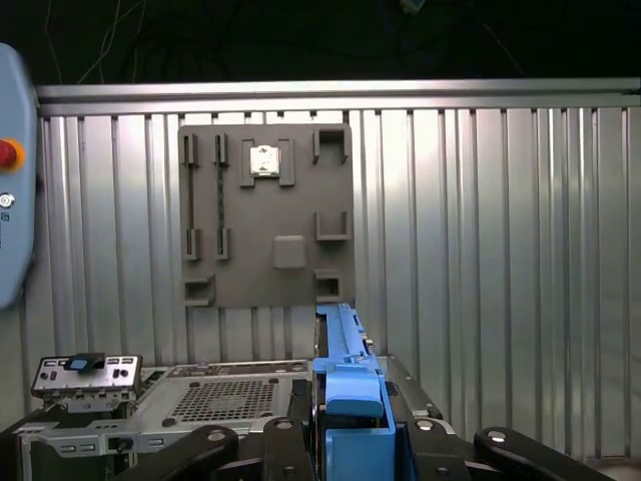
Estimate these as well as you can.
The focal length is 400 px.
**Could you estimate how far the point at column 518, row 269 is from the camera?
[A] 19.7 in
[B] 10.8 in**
A

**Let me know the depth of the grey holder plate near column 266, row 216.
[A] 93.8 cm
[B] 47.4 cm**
B

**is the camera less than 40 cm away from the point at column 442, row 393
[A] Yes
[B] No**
B

